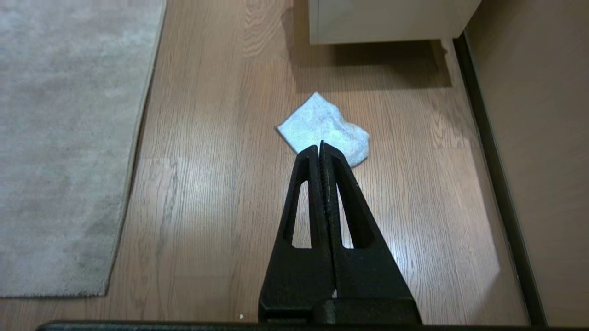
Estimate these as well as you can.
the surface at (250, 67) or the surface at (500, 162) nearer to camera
surface at (500, 162)

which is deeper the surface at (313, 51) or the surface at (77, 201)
surface at (313, 51)

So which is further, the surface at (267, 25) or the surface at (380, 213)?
surface at (267, 25)

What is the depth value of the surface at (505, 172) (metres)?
0.667

